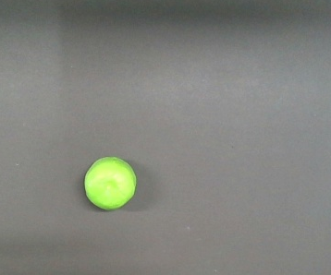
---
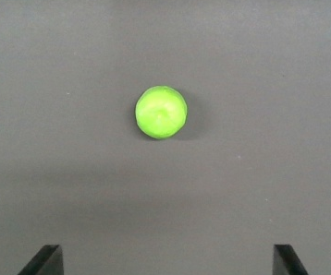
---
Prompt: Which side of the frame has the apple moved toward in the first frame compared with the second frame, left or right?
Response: Left.

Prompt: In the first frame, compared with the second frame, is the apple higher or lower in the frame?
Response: Lower.

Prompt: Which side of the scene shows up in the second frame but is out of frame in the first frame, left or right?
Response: Left.

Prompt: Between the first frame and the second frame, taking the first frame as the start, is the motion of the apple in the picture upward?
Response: Yes.

